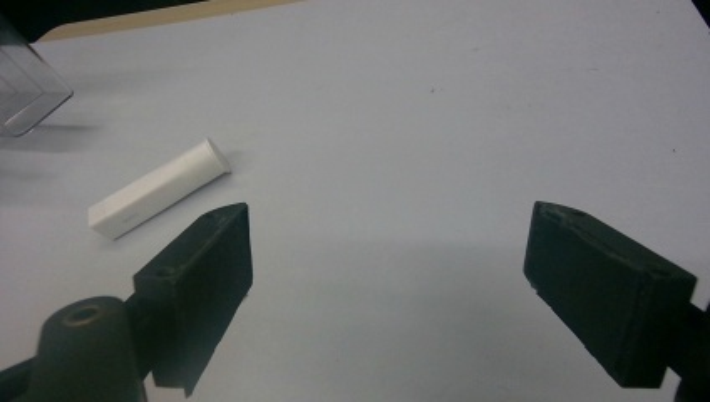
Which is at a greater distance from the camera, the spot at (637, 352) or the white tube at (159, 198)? The white tube at (159, 198)
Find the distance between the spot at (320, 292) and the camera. Roughly 18.1 cm
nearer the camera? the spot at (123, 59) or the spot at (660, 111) The spot at (660, 111)
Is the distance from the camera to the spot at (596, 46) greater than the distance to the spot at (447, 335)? Yes
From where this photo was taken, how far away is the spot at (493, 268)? Roughly 16.8 cm
